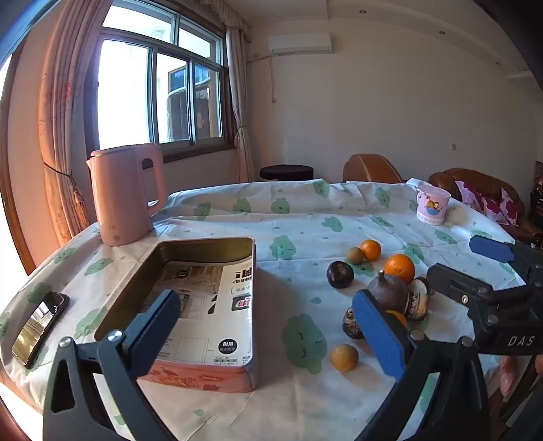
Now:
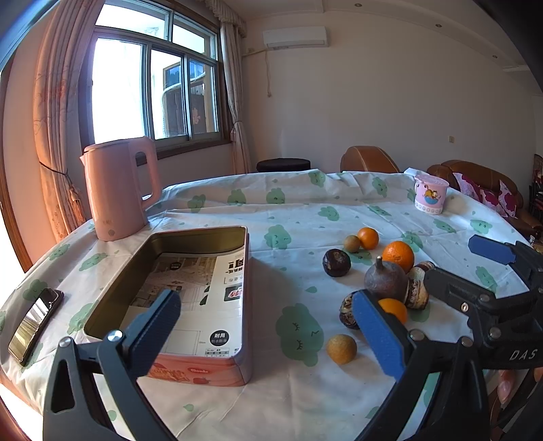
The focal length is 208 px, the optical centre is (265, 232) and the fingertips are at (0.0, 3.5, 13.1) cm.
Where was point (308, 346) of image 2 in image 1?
[312, 355]
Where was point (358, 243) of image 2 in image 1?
[361, 255]
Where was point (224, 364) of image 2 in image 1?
[235, 372]
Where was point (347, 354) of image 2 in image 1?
[349, 362]
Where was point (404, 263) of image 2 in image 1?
[405, 276]
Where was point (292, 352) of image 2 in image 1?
[297, 361]
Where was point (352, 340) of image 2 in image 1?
[354, 349]
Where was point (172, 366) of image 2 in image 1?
[183, 373]
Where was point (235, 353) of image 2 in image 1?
[245, 362]
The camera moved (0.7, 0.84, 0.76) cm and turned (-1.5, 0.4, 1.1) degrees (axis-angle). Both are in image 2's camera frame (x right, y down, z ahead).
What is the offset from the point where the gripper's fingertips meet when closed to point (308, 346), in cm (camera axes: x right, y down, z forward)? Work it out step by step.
In image 1: (312, 355)
Lens distortion: too large to triangulate
Depth by eye: about 16.1 cm
Right of the camera: about 3.8 cm
Down from the camera: about 10.1 cm
From the fingertips = (right, down, depth) - fingertips = (3.8, 10.1, 16.1) - (0.0, 3.5, 13.1) = (3.8, 6.6, 3.0) cm
Would the fingertips close on that exact spot? no
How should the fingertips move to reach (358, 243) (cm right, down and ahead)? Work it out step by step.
In image 1: (361, 255)
Lens distortion: small
With the camera's turn undone = (361, 255) rotated by (1.5, -0.4, -1.1) degrees = (359, 248)
Parallax in y = 248 - 243 = 5 px, too small to triangulate
Depth by eye: about 28.5 cm
Right of the camera: about 13.8 cm
Down from the camera: about 1.6 cm
From the fingertips = (right, down, depth) - fingertips = (13.8, 1.6, 28.5) - (0.0, 3.5, 13.1) = (13.8, -1.9, 15.4) cm
Would the fingertips close on that exact spot? no
